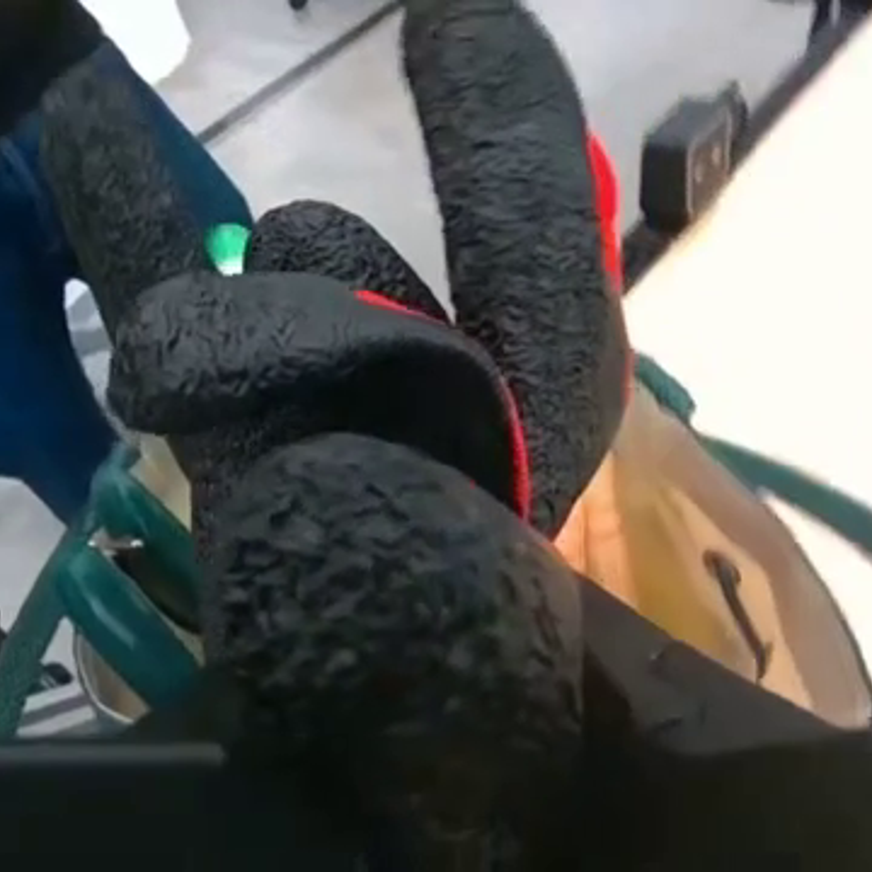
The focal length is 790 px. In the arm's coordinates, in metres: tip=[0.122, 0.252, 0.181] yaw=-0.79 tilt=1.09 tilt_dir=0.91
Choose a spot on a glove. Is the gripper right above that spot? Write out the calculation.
Glove: at (393, 391)
Where the gripper would land: (437, 574)
Gap right in the picture ≈ 0.001 m
Gap up in the picture ≈ 0.003 m
Picture right, in the arm's axes = (cos(yaw), sin(yaw)) = (cos(-0.79), sin(-0.79)) = (0.704, -0.710)
Picture up, in the arm's axes = (-sin(yaw), cos(yaw)) = (0.710, 0.704)
Move = gap right × picture right + gap up × picture up = 0.001 × (0.704, -0.710) + 0.003 × (0.710, 0.704) = (0.003, 0.001) m
Target = tip + move = (0.122, 0.252) + (0.003, 0.001) = (0.125, 0.253) m
Length of the move = √(0.003² + 0.001²) = 0.003 m
Lined up (within 0.02 m)? 0.003 < 0.02, so yes
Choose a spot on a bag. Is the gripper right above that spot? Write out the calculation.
Bag: at (732, 609)
Where the gripper would land: (437, 574)
Gap right in the picture ≈ 0.051 m
Gap up in the picture ≈ 0.020 m, ignoring height (the point only appears below the landing spot because of the viewpoint)
Picture right, in the arm's axes = (cos(yaw), sin(yaw)) = (cos(-0.79), sin(-0.79)) = (0.704, -0.710)
Picture up, in the arm's axes = (-sin(yaw), cos(yaw)) = (0.710, 0.704)
Move = gap right × picture right + gap up × picture up = 0.051 × (0.704, -0.710) + 0.020 × (0.710, 0.704) = (0.050, -0.022) m
Target = tip + move = (0.122, 0.252) + (0.050, -0.022) = (0.172, 0.230) m
Length of the move = √(0.050² + (-0.022)²) = 0.055 m
Lined up (within 0.02 m)? 0.055 ≥ 0.02, so no
